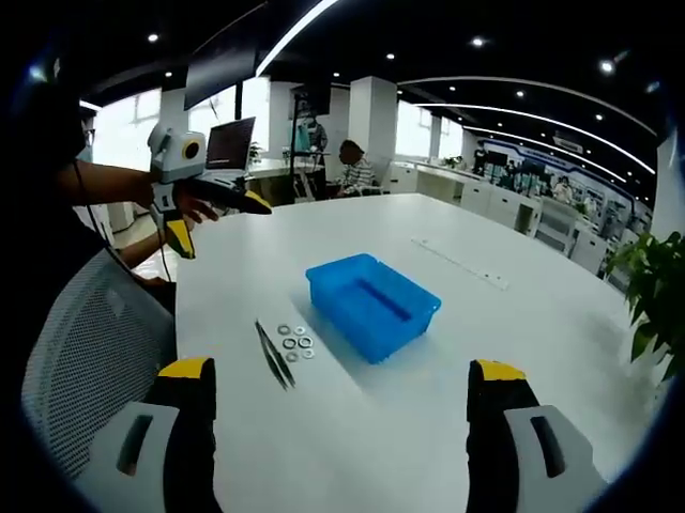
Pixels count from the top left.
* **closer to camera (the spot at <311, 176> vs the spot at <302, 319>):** spot at <302, 319>
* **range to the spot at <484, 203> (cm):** 215.5
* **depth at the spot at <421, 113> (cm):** 455.2
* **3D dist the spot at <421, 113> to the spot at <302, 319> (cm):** 602.3
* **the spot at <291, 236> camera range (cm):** 57.5
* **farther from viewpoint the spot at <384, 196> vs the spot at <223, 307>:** spot at <384, 196>
